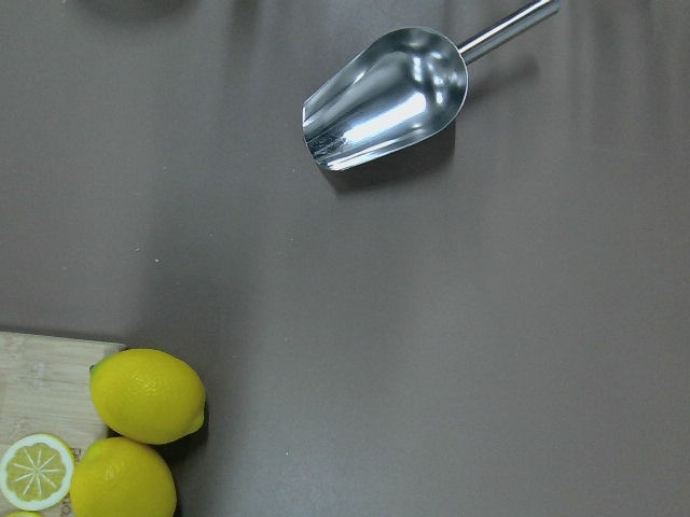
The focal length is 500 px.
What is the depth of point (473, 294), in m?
0.44
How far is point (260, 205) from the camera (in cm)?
44.3
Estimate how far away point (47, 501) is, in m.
0.39
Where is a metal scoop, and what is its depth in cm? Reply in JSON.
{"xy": [401, 91], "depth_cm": 43.5}
